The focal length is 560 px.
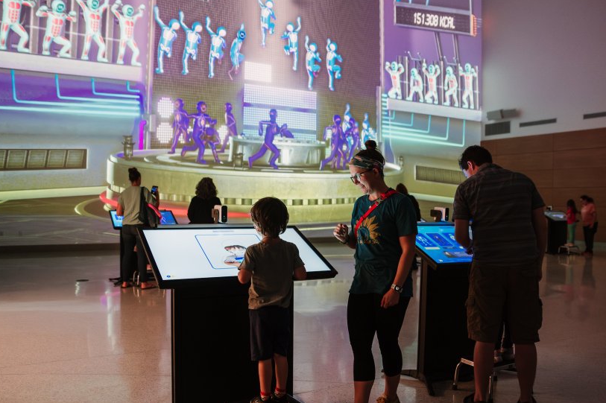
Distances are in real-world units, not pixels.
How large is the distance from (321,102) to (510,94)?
20.5 feet

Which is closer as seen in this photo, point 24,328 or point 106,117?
point 24,328

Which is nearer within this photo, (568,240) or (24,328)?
(24,328)

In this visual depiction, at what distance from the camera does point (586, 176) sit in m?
14.7

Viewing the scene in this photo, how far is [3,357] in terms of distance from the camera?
4.13 meters

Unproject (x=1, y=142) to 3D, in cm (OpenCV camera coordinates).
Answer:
(-597, -116, 1127)

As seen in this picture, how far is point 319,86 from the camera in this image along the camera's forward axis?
47.0 ft

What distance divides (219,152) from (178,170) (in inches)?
43.3

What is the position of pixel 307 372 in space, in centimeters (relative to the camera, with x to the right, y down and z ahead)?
(3, 118, 380)

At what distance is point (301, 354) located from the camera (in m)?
4.23

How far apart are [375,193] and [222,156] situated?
34.6ft

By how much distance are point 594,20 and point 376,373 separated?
1404 centimetres

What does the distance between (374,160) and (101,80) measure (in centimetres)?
1061

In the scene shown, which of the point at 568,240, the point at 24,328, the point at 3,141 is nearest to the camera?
the point at 24,328

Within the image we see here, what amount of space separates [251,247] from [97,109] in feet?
34.8

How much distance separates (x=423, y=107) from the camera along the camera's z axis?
16.1 m

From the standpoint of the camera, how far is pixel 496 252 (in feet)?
9.63

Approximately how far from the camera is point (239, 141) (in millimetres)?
13343

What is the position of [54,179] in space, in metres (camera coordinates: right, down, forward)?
(-5.16, -0.46, 11.72)

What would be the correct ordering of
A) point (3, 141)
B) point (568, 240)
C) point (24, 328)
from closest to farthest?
point (24, 328) < point (3, 141) < point (568, 240)

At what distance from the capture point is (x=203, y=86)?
13.1 metres

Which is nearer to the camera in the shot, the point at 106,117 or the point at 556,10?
the point at 106,117

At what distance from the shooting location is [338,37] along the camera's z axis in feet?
47.7
